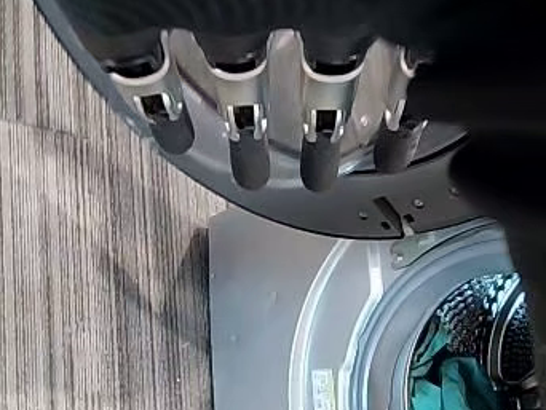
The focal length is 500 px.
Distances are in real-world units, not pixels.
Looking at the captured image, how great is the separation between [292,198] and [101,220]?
28.7cm

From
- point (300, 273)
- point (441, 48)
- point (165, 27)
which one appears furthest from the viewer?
point (300, 273)

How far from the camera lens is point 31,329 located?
1.767 feet

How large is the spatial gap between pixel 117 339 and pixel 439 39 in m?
0.589

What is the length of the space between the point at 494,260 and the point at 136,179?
1.470ft

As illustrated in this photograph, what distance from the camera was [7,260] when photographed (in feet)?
1.785

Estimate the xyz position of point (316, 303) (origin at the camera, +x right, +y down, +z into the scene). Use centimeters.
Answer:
(4.4, 9.9, 48.7)

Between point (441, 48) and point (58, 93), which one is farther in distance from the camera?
point (58, 93)

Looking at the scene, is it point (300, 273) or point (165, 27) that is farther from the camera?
point (300, 273)

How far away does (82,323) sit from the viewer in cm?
56.6

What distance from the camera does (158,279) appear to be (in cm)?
63.3

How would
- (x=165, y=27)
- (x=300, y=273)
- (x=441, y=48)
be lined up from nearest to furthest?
(x=441, y=48), (x=165, y=27), (x=300, y=273)

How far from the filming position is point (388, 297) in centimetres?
44.5

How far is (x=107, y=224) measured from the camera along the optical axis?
615mm

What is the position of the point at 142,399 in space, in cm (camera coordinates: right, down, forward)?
(-15.7, 23.4, 58.0)

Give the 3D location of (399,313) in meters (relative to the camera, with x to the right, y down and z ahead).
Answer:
(0.118, 0.100, 0.444)

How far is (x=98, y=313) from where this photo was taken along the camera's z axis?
57.9cm

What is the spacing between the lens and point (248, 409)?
1.771ft

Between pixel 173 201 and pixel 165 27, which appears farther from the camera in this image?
pixel 173 201

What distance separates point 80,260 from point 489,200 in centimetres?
57.9

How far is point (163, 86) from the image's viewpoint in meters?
0.136

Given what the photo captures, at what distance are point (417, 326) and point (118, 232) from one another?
0.374 m

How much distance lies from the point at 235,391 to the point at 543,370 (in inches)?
21.25
